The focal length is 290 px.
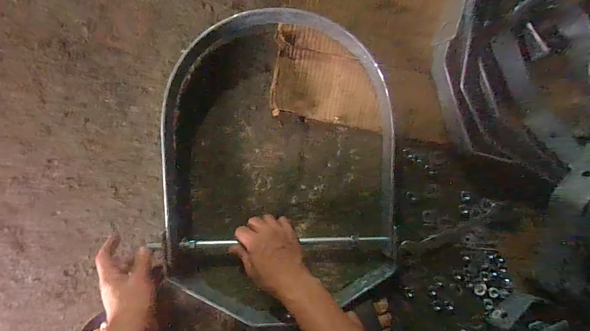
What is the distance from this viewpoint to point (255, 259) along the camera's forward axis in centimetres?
43.8

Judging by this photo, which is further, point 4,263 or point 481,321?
point 481,321

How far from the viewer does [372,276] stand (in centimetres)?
51.2

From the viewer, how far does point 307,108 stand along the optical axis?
1.699 feet

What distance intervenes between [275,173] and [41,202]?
1.307ft

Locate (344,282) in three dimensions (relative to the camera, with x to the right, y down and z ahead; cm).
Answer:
(8.8, 21.2, 53.1)

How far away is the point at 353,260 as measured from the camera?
524mm

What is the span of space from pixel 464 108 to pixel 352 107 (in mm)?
177

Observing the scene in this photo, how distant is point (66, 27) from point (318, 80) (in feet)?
1.437

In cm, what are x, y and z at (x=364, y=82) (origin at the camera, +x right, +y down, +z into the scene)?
(12.3, -14.6, 52.1)

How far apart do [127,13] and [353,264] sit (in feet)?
1.930

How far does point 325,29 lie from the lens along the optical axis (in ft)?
1.584

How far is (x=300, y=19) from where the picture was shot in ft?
1.582

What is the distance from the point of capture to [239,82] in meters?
0.513

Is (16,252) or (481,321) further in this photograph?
(481,321)

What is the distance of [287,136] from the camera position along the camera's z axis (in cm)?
52.2

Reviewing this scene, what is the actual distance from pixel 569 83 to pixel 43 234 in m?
0.921

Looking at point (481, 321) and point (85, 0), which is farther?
point (481, 321)

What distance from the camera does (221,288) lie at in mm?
529

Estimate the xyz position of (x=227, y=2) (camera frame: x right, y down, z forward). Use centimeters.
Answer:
(-11.9, -28.6, 51.3)

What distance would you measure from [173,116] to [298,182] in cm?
24.4
